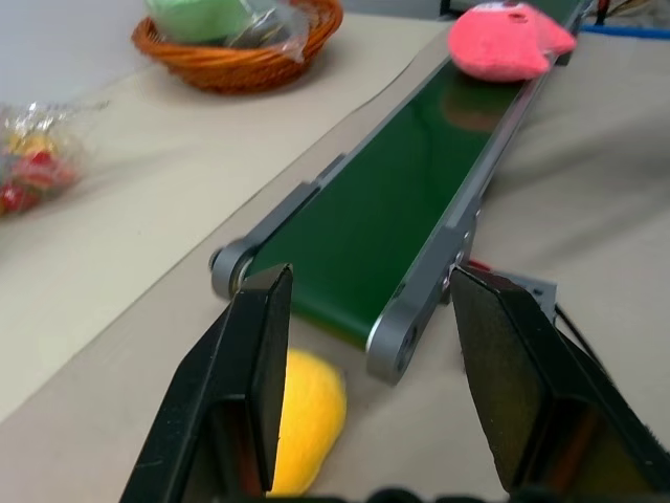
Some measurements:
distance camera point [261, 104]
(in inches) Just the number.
19.8
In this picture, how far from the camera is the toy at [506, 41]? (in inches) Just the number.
13.8
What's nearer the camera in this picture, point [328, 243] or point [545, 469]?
point [545, 469]
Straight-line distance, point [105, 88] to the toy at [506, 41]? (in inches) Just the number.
20.1
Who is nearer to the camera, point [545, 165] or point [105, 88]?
point [545, 165]
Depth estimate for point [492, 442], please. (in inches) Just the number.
3.1
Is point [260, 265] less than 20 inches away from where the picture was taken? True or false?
True
